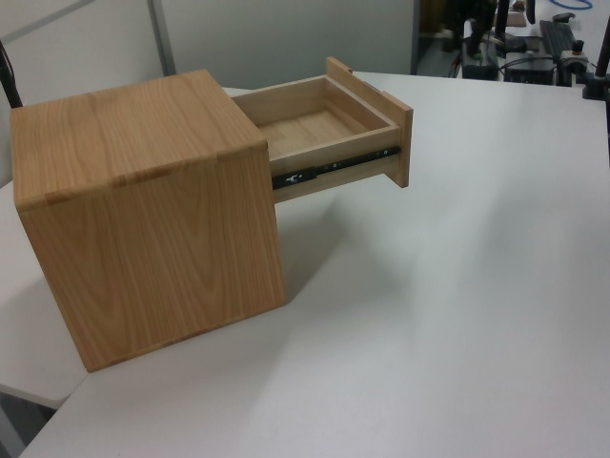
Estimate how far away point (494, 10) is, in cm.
110.7
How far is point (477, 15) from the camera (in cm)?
107.7
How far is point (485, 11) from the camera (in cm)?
107.9
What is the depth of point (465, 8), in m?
1.044
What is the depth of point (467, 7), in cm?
104.2
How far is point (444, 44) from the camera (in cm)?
106.1
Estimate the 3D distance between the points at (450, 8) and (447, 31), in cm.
4.3
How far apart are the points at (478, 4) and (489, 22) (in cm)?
7.9
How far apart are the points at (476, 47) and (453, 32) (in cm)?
10.0
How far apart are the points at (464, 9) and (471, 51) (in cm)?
10.7
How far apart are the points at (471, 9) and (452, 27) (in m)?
0.054
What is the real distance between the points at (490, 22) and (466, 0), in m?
0.108
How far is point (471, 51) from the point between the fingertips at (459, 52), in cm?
4.4
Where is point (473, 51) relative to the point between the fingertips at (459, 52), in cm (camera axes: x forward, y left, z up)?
2.7, -3.3, 1.0
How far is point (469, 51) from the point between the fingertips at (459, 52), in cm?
4.4
